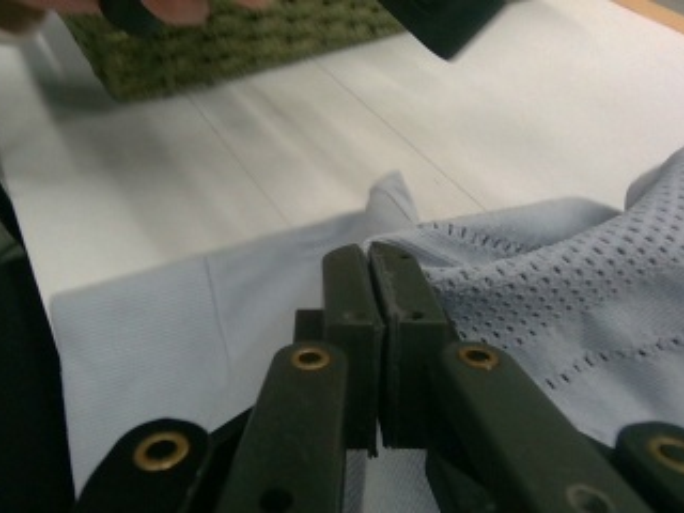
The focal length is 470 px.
distance camera to pixel 182,278 (cm) = 19.8
nearer the camera, pixel 321,422 or pixel 334,293 = pixel 321,422
pixel 531,174 depth (cm) = 26.3
pixel 63,300 depth (cm) = 18.6
